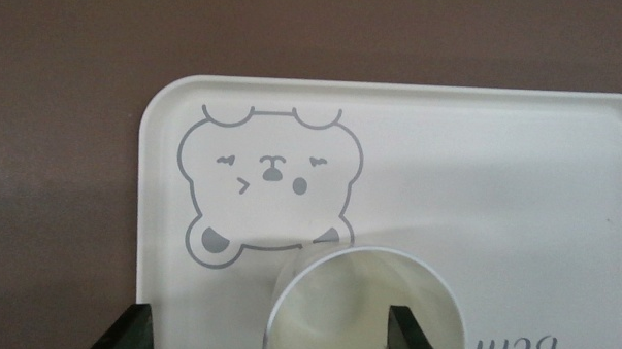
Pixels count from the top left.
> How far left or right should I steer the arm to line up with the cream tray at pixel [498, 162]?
For the cream tray at pixel [498, 162]: 133mm right.
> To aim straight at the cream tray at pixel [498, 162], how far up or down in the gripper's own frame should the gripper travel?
Estimate: 64mm up.
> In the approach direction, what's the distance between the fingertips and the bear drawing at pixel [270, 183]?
Approximately 65mm.
